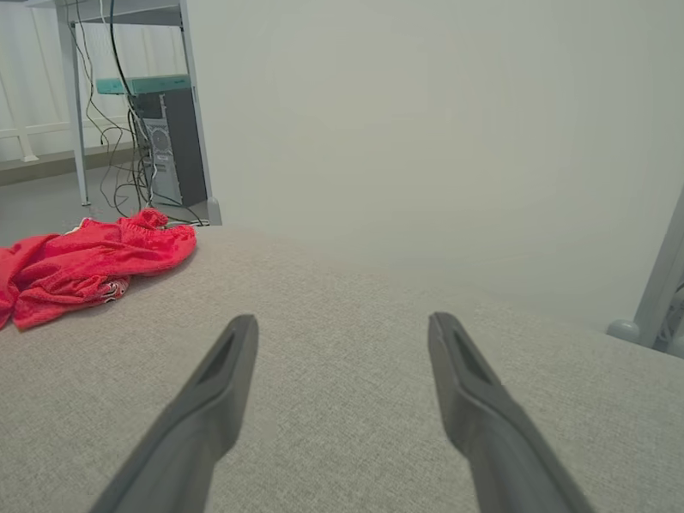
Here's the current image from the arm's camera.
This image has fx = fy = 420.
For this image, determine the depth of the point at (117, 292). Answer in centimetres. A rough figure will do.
Approximately 35 centimetres.
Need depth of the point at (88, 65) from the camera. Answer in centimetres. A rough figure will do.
I'd estimate 231 centimetres.
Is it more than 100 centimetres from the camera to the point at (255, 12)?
no
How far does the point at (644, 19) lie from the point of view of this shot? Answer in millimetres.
I'd say 481 millimetres.
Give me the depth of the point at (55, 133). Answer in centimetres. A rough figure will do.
Around 251 centimetres.
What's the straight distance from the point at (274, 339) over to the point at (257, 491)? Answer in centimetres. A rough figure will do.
The distance is about 12 centimetres.
